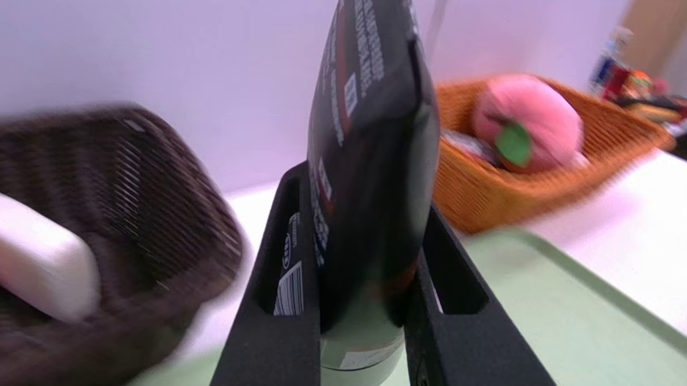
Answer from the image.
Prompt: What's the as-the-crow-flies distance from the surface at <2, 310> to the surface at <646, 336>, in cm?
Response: ~46.5 cm.

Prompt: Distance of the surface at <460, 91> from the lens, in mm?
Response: ~560 mm.

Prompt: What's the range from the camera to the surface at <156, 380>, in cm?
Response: ~24.8 cm.

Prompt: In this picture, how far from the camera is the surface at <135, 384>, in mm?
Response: ~244 mm.

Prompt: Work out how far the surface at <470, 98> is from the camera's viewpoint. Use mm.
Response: ~578 mm.

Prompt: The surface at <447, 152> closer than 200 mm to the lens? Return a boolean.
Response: False

